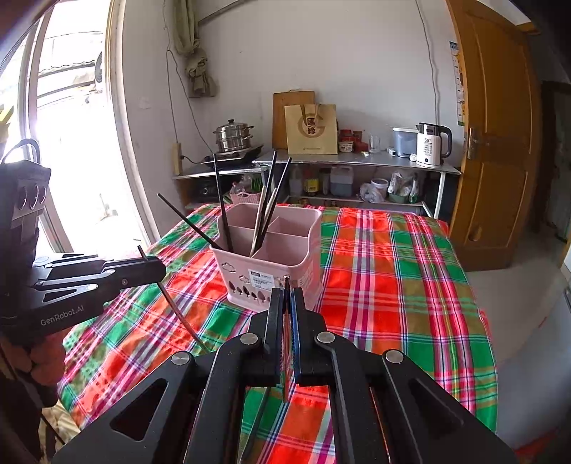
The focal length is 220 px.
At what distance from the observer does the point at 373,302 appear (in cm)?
31.8

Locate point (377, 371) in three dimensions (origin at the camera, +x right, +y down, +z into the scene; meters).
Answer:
(0.033, 0.047, 0.063)

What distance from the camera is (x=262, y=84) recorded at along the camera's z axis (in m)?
1.346

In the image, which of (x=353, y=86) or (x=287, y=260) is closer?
(x=287, y=260)

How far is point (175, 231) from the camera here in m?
0.594

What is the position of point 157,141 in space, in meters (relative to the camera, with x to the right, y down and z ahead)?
(-0.848, -0.665, 1.199)

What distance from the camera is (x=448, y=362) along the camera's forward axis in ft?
0.644

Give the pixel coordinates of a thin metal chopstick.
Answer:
[177, 311]

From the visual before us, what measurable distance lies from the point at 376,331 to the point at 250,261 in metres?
0.200

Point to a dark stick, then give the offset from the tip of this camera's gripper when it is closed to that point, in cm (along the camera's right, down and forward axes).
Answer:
(258,414), offset (-3.0, 16.5, 6.5)

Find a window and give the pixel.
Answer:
(70, 142)

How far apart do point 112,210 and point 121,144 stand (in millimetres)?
2776

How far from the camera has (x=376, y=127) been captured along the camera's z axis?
1.282 meters

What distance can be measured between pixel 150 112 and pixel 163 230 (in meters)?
0.847

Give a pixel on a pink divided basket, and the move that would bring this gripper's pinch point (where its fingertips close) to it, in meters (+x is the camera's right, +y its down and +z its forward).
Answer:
(270, 264), offset (-0.016, -0.007, 0.135)

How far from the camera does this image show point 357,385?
5.4 centimetres

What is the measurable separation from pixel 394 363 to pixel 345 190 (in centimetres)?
150.2

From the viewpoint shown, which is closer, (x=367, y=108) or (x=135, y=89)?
(x=135, y=89)

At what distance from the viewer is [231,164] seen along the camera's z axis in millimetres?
1297

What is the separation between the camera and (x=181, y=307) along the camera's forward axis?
347 mm

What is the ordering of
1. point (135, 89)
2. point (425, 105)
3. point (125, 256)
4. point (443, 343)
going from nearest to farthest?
point (443, 343)
point (135, 89)
point (425, 105)
point (125, 256)
